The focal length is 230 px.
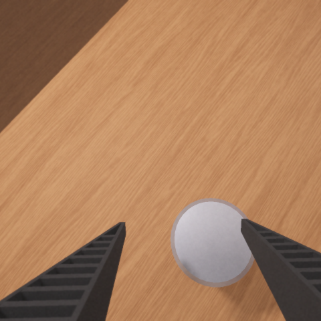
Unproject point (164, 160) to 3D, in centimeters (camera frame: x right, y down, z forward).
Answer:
(0.7, 0.1, 35.0)

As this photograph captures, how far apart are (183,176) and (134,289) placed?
162mm

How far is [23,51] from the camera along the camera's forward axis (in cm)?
161.3

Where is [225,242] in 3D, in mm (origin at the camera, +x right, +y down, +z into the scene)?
(56, 70, 197)

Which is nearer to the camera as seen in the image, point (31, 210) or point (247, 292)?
point (247, 292)

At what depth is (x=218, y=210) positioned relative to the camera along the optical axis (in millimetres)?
207

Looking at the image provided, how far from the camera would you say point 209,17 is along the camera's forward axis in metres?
0.433

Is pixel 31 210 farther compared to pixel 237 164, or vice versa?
pixel 31 210

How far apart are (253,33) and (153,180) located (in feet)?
1.023

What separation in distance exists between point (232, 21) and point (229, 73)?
11.6 cm

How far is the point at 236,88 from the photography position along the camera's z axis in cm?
37.1

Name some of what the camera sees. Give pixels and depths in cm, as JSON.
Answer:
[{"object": "can", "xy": [210, 243], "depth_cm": 19.9}]

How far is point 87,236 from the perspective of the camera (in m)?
0.331

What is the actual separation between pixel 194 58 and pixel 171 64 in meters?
0.041

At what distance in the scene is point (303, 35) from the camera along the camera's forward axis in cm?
38.4

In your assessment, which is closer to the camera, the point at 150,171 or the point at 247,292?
the point at 247,292

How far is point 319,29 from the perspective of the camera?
382 millimetres

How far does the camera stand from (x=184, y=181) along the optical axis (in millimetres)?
334
